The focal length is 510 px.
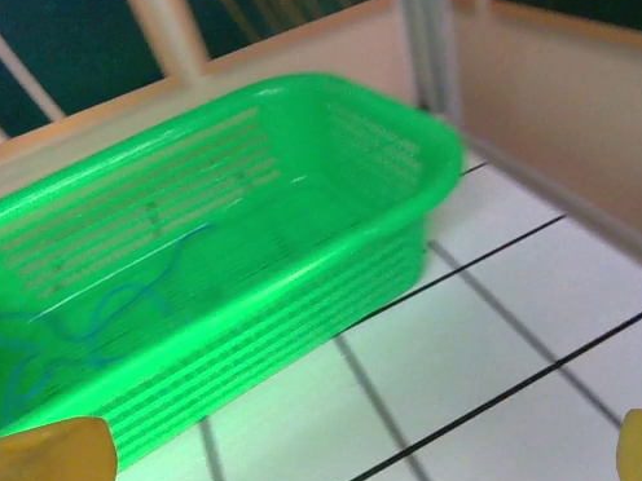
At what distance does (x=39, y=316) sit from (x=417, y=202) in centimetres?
34.0

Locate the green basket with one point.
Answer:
[325, 238]

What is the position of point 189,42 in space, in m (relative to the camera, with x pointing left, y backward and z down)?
(0.125, -0.502, -0.191)

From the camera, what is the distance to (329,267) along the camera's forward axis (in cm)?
26.3

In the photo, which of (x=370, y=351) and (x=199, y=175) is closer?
(x=370, y=351)

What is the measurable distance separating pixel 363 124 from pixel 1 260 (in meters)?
0.307

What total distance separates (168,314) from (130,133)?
218 mm

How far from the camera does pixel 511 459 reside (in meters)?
0.249

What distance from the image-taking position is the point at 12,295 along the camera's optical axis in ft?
1.394

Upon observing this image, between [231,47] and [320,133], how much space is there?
5.51 inches

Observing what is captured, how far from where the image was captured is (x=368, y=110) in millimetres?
389

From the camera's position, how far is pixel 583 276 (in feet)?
1.066

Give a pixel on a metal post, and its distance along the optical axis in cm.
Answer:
[426, 18], 54.3 cm

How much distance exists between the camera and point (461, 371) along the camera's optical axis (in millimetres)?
296

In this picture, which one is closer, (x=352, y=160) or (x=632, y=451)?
(x=632, y=451)

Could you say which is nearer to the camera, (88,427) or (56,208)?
(88,427)

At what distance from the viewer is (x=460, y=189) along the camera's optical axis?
1.415 feet

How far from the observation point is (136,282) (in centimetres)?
44.2

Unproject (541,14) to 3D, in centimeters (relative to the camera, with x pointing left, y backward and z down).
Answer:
(-18.0, -41.0, -18.4)
